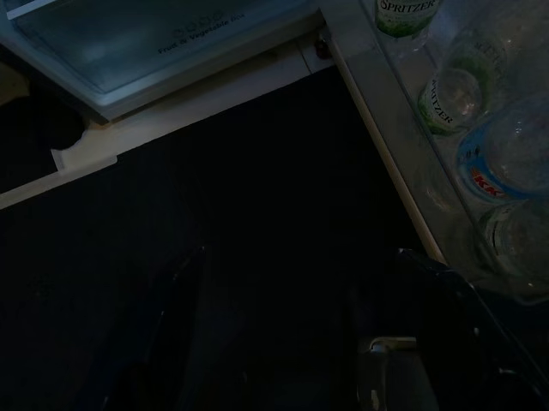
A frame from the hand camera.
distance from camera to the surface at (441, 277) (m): 0.086
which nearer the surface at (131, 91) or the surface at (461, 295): surface at (461, 295)
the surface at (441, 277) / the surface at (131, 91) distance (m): 0.644
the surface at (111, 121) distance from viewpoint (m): 0.669
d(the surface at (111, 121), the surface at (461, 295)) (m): 0.714
